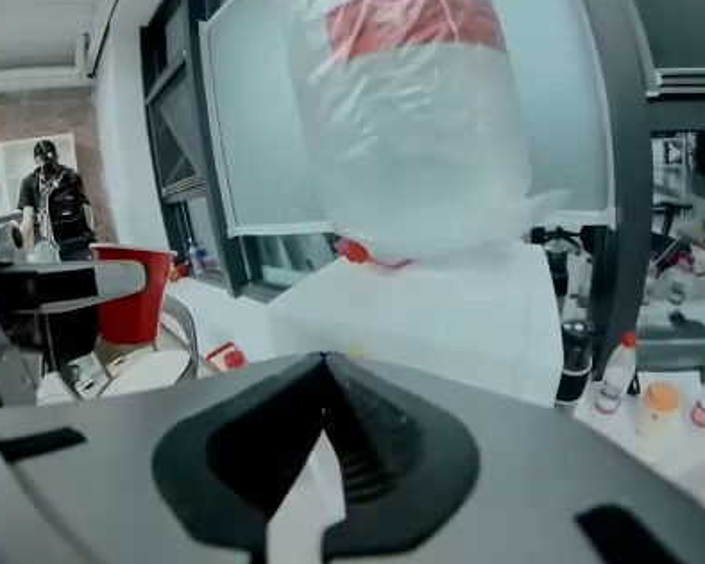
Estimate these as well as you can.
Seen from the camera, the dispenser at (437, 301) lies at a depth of 246mm.
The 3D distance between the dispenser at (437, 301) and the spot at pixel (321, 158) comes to 181mm.
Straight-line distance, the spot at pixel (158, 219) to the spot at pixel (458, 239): 2378mm.
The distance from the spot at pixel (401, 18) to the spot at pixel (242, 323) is 1342mm.
